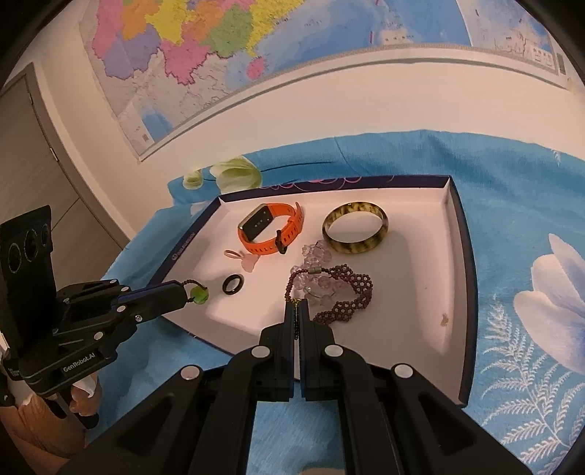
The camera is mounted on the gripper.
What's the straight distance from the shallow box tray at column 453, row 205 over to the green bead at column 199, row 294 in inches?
8.7
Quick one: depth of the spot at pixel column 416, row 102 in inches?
7.5
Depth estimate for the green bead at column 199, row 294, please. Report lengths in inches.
6.3
